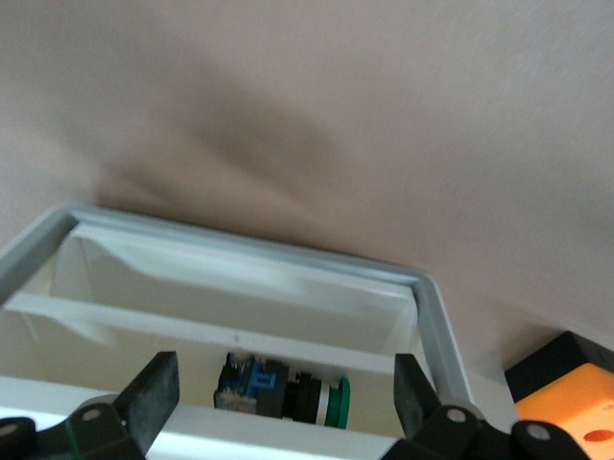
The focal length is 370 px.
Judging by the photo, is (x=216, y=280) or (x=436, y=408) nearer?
(x=436, y=408)

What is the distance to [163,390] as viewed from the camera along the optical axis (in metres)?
0.135

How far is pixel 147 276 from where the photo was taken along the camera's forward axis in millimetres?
279

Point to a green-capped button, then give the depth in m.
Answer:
[288, 388], 0.215 m

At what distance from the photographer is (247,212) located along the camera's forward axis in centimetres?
27.0

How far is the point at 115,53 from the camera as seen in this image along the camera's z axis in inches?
8.38

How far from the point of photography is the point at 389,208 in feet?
0.844

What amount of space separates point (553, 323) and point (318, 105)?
264 millimetres

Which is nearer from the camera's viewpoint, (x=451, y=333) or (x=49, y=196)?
(x=451, y=333)

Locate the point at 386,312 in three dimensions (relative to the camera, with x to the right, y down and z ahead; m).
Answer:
(0.059, 0.061, 0.286)

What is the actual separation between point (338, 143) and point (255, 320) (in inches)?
6.08

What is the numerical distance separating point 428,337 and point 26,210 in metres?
0.315

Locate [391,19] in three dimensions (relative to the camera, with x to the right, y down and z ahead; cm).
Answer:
(4.2, -11.1, 19.0)

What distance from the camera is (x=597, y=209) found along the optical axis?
0.797 feet

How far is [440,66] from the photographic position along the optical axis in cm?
20.1

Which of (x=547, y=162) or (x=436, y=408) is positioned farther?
(x=547, y=162)

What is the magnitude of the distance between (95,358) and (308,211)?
0.166 m

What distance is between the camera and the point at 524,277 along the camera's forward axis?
0.927ft

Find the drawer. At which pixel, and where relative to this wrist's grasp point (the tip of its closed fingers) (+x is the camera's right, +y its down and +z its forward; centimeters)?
[241,287], offset (-4.2, -2.1, 12.0)
